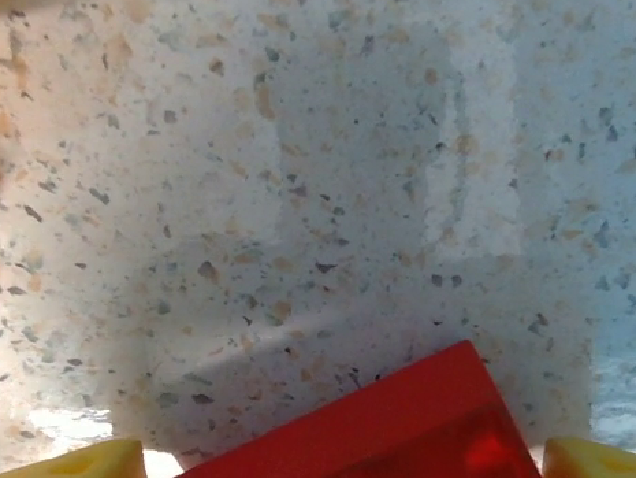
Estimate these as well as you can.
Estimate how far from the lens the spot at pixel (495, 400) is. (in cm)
7.5 cm

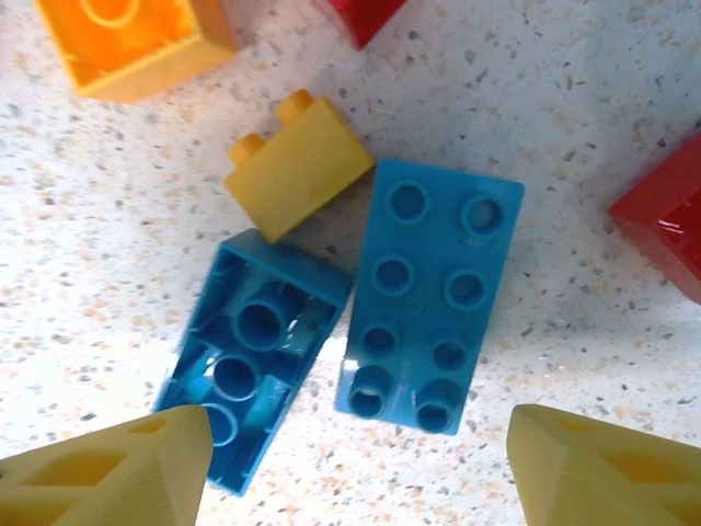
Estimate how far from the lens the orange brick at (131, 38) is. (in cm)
9.5 cm

